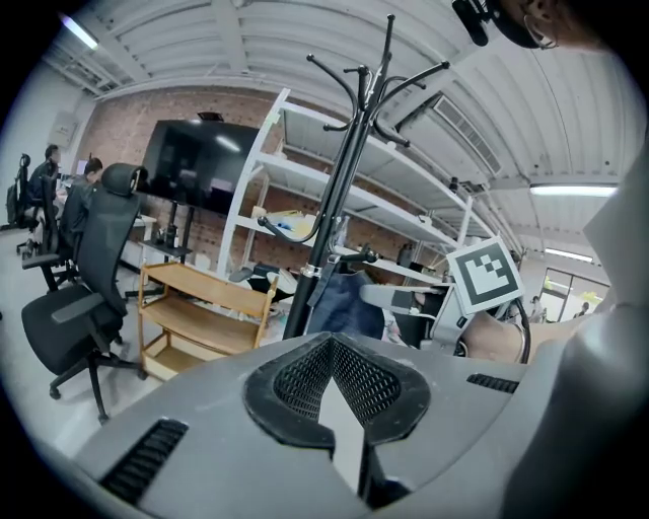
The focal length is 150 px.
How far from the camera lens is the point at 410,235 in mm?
1739

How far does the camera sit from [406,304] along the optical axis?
0.170m

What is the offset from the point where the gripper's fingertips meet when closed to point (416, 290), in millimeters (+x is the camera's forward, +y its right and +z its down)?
(59, 99, -15)

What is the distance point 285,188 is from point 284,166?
0.573m

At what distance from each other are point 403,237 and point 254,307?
1801 millimetres

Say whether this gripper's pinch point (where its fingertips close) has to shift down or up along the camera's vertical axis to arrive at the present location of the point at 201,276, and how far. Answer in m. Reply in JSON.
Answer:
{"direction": "down", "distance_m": 0.042}

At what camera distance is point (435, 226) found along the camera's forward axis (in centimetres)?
186.6

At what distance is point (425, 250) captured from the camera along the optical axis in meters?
1.895

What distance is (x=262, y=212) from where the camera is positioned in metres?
0.976

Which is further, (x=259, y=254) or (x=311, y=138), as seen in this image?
(x=259, y=254)

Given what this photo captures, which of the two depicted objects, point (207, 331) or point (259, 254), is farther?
point (259, 254)

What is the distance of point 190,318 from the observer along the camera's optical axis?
611 millimetres

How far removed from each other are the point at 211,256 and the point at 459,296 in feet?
5.886

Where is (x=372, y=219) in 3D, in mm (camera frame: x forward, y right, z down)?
(1635, 500, -438)

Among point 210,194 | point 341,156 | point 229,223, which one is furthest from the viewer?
point 210,194

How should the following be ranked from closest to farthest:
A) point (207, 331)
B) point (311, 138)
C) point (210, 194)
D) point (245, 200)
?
point (207, 331)
point (210, 194)
point (311, 138)
point (245, 200)

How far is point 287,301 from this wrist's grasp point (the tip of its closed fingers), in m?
0.939

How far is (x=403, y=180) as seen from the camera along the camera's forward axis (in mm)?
1314

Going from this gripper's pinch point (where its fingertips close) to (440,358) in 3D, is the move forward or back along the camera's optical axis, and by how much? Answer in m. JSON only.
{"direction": "back", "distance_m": 0.040}

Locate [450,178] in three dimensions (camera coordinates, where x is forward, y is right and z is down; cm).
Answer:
(165.7, 172.0, -112.1)

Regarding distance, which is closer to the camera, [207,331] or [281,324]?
[207,331]

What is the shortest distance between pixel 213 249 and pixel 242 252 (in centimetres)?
32.4

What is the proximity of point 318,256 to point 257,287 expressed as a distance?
0.799m

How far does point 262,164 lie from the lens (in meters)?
0.890

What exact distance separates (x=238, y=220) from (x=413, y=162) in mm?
1329

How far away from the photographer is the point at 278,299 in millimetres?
948

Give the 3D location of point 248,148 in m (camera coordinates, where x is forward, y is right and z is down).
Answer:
(0.908, -0.576, -0.811)
